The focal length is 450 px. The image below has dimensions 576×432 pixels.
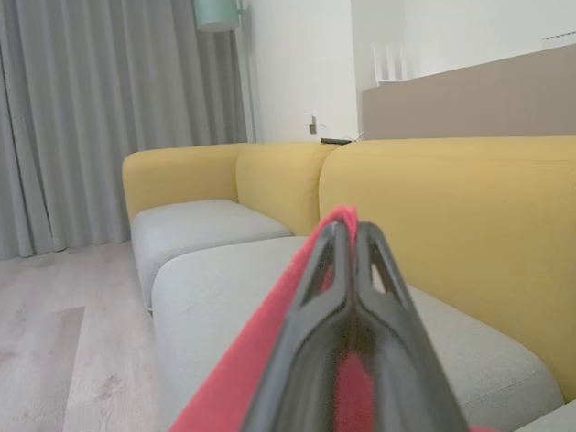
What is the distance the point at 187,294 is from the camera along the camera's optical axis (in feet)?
3.720

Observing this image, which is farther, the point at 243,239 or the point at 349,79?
the point at 349,79

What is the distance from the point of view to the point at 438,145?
3.626 ft

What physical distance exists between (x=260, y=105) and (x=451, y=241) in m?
2.449

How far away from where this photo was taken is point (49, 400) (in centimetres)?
138.9

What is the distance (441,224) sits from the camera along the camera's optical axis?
3.258 ft

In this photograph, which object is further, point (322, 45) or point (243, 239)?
point (322, 45)

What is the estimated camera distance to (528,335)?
0.781 meters

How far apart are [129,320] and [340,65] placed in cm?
141.4

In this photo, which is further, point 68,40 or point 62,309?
point 68,40

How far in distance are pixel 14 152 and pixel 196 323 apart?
2841 millimetres

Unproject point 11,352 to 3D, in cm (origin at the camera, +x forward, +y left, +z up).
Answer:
(175.3, 99.6, -49.6)

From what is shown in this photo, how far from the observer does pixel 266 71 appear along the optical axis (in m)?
2.979

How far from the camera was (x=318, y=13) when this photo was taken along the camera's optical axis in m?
2.130

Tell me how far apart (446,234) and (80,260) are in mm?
2623

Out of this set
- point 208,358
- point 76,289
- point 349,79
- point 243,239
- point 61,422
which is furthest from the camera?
point 76,289

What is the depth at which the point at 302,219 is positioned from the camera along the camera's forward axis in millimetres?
1775

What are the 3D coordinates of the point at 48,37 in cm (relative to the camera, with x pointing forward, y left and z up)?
(317.4, 160.5, 120.8)

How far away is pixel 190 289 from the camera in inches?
45.78

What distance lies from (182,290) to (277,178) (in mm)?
962

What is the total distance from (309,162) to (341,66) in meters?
0.550

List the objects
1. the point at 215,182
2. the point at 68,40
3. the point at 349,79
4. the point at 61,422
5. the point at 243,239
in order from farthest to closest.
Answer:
1. the point at 68,40
2. the point at 215,182
3. the point at 349,79
4. the point at 243,239
5. the point at 61,422

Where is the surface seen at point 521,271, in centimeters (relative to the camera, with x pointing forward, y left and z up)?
(78.5, -43.2, -10.4)
